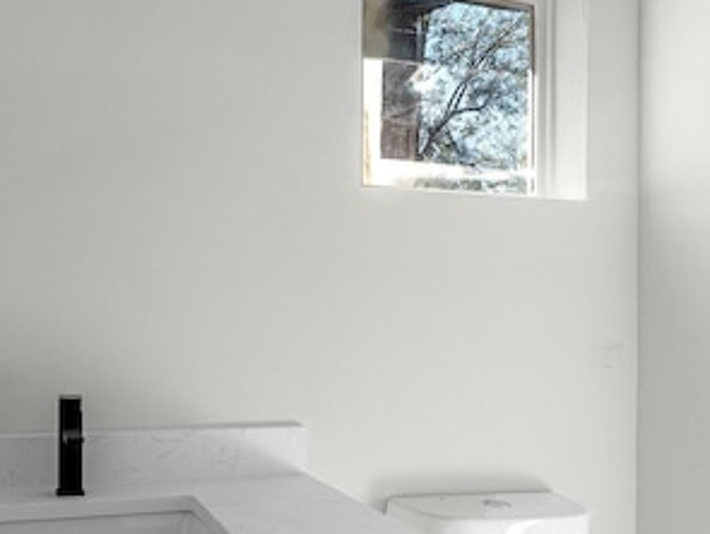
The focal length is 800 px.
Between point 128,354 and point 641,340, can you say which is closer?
point 128,354

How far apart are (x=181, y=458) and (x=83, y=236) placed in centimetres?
47

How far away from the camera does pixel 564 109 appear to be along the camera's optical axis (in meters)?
2.11

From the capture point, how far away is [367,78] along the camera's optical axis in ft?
6.25

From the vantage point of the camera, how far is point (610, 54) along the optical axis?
6.79 feet

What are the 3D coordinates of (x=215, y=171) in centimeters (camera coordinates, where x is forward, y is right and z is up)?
(162, -29, 19)

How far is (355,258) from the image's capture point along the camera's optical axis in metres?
1.73

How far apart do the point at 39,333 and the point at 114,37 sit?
1.97ft

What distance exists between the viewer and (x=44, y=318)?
1.46 metres

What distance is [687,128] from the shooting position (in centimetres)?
196

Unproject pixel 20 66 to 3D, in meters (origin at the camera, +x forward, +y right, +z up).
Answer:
(1.48, -0.64, 0.39)

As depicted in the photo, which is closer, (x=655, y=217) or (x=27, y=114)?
(x=27, y=114)

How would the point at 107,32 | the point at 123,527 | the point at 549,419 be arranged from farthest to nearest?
the point at 549,419 > the point at 107,32 > the point at 123,527

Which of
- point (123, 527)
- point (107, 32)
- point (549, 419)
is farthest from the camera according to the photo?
point (549, 419)

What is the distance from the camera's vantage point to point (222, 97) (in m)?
1.64

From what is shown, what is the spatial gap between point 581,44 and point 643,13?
0.54 ft

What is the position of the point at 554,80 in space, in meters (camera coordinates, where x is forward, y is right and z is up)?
(2.14, 0.48, 0.46)

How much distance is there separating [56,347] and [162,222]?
0.32m

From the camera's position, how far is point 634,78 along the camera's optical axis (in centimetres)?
209

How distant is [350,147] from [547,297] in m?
0.59

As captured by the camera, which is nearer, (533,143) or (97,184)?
(97,184)

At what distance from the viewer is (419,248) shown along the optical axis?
180 cm

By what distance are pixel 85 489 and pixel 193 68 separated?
0.86m
